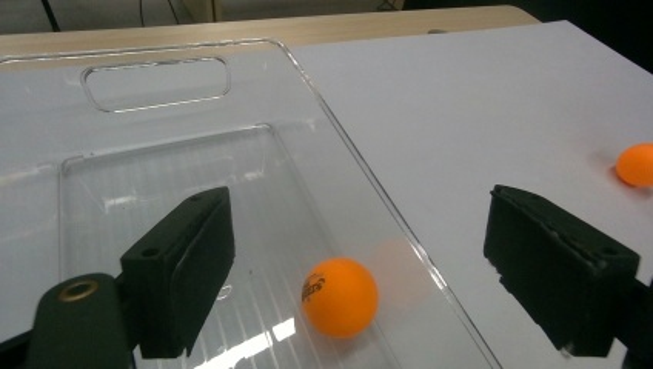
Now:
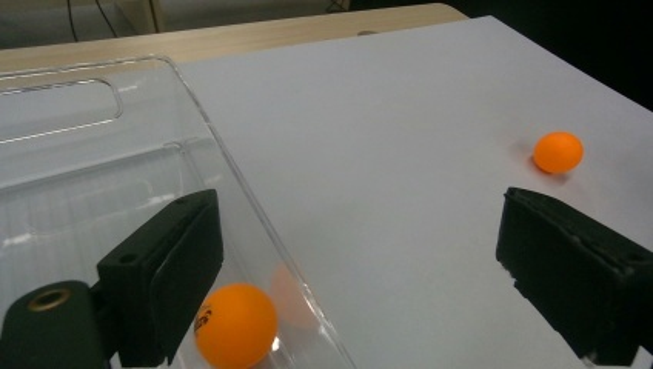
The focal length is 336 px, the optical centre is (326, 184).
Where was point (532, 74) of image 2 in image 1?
[611, 83]
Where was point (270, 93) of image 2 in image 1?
[349, 83]
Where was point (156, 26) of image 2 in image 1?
[214, 16]
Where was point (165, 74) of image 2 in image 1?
[273, 57]
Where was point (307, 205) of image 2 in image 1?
[388, 193]
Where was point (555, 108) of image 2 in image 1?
[637, 119]
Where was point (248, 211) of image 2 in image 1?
[363, 189]
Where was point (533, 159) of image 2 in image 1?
[615, 170]
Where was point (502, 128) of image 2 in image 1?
[580, 136]
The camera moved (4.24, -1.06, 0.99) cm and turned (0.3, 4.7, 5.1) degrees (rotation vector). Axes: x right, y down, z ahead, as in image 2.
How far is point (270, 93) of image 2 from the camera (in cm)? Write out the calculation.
Match in image 1: (349, 83)
Lens distortion: small
With the camera's turn undone = (349, 83) rotated by (-0.3, -4.7, -5.1) degrees = (312, 85)
Parallax in x = 312 − 270 = 42 px
Pixels from centre = 312 − 326 = -14 px
Depth = (focal length × move right − pixels from centre × move ahead) ÷ parallax = (336 × 4.24 − (-14) × 0.99) ÷ 42 = (1424.64 − (-13.86)) ÷ 42 = 1438.5 ÷ 42 = 34.2 cm
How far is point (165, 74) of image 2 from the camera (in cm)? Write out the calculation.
Match in image 1: (273, 57)
Lens distortion: small
With the camera's turn undone = (273, 57) rotated by (-0.3, -4.7, -5.1) degrees = (233, 63)
Parallax in x = 233 − 165 = 68 px
Pixels from centre = 233 − 326 = -93 px
Depth = (focal length × move right − pixels from centre × move ahead) ÷ parallax = (336 × 4.24 − (-93) × 0.99) ÷ 68 = (1424.64 − (-92.07)) ÷ 68 = 1516.71 ÷ 68 = 22.3 cm
